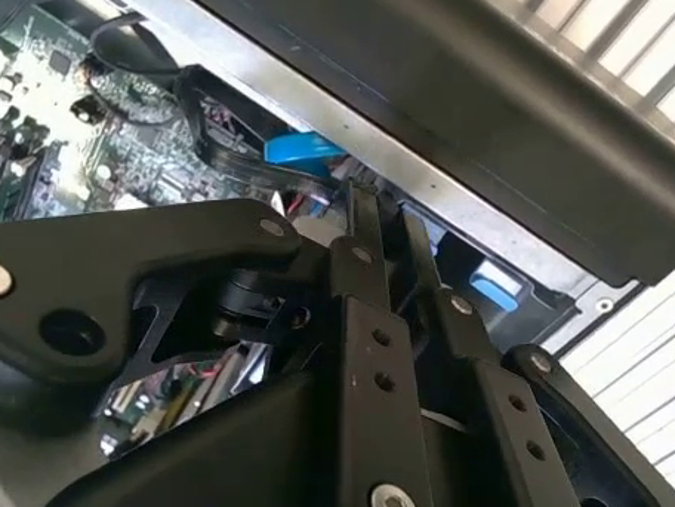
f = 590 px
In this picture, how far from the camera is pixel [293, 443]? 7.8 cm
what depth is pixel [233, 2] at 14.3 cm
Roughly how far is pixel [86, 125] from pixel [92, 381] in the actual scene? 31.0 cm
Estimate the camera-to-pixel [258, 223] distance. 11.3 cm
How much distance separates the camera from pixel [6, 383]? 6.7 cm
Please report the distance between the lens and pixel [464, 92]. 14.4 cm
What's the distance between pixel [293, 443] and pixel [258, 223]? 4.8 cm
